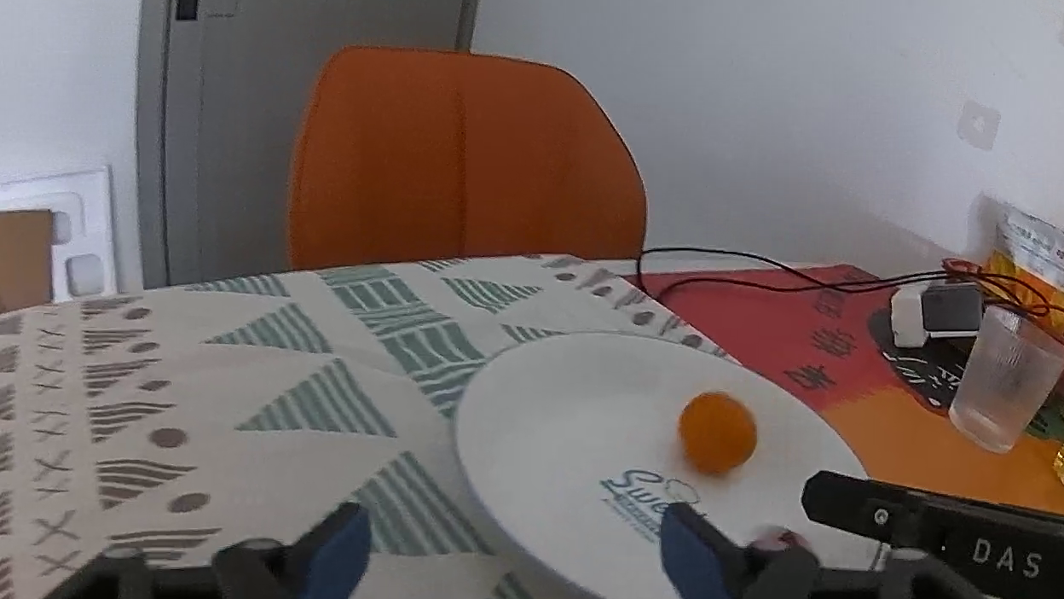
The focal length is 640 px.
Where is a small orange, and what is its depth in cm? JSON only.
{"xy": [717, 427], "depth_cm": 30.8}
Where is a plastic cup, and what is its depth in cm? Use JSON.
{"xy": [1015, 366], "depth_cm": 37.9}
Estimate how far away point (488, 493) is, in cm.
23.8
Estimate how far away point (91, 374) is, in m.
0.30
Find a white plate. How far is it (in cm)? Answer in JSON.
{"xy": [565, 432], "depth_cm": 31.7}
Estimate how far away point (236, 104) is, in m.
1.35
